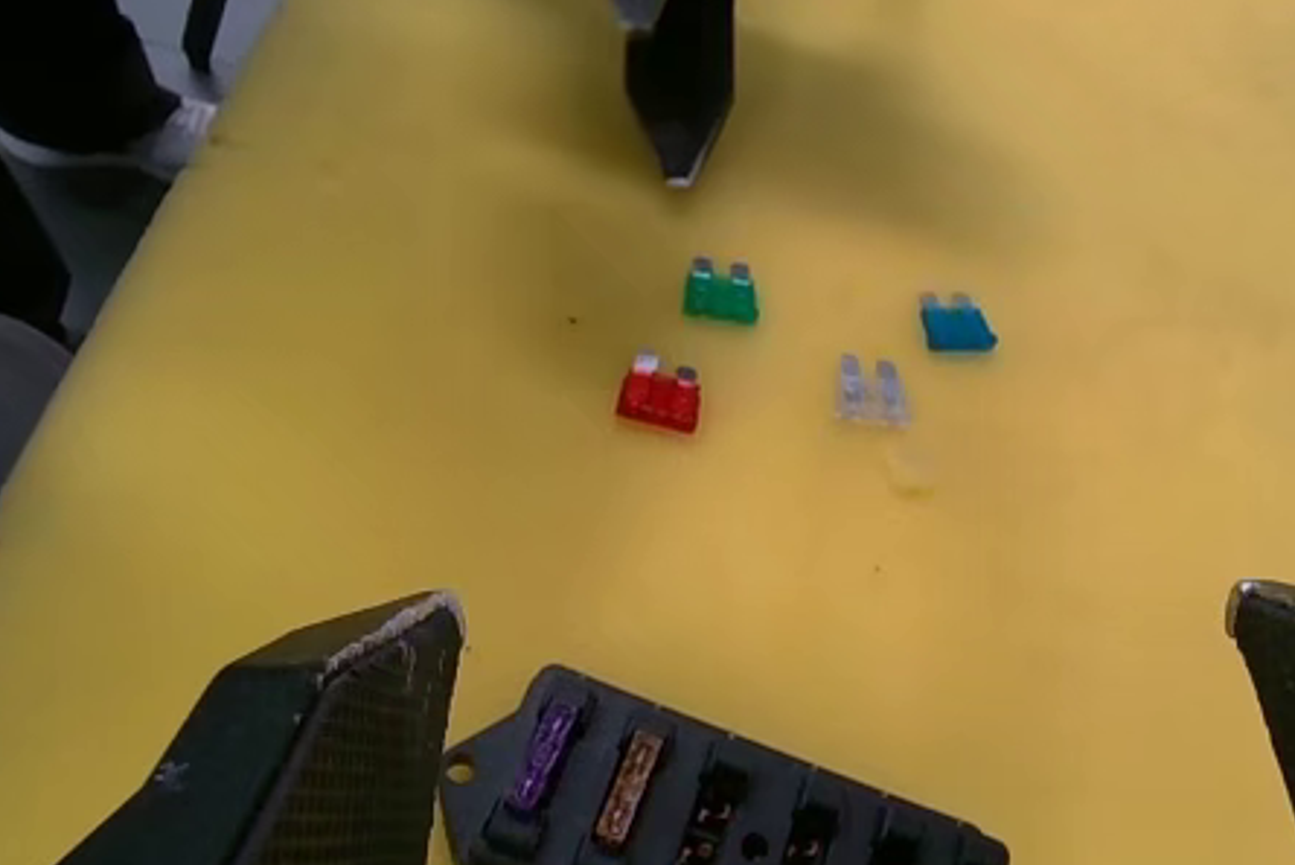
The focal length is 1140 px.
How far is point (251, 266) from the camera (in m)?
0.245
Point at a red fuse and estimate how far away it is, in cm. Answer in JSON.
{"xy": [667, 400], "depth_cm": 25.1}
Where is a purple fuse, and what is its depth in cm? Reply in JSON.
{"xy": [557, 726], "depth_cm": 18.6}
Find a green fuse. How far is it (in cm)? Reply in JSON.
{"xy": [726, 298], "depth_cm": 26.9}
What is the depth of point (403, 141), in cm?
27.3
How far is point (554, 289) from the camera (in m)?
0.263
